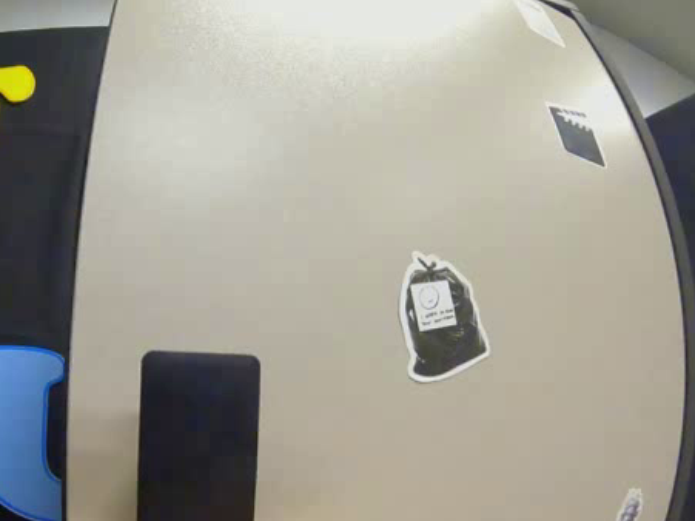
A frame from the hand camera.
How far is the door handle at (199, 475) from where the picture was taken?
About 12.2 centimetres
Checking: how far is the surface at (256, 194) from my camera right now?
About 21.4 centimetres
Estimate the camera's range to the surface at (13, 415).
About 53.3 centimetres
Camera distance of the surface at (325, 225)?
About 21.7 centimetres
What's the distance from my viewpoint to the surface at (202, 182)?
About 20.9 centimetres
